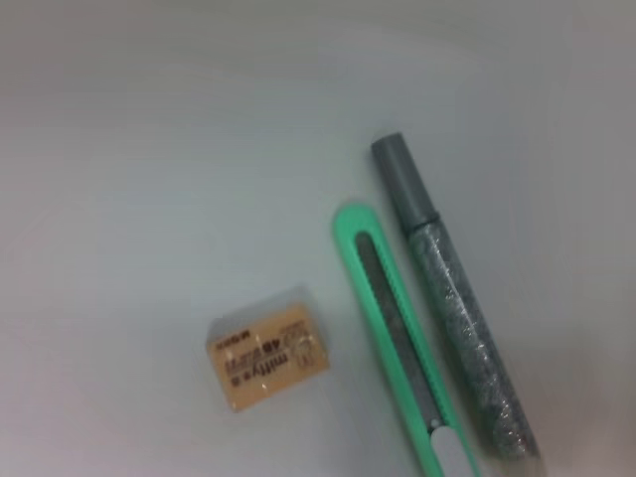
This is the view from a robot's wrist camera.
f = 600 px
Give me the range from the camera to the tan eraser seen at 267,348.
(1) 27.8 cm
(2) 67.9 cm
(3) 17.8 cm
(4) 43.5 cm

3

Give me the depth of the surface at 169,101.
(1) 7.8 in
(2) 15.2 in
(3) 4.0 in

1

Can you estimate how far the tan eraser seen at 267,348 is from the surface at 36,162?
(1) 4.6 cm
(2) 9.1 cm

2

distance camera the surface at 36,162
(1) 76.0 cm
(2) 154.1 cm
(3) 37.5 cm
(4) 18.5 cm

4

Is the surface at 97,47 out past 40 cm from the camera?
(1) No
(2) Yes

1

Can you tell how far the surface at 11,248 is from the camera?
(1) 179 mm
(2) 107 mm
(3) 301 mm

1

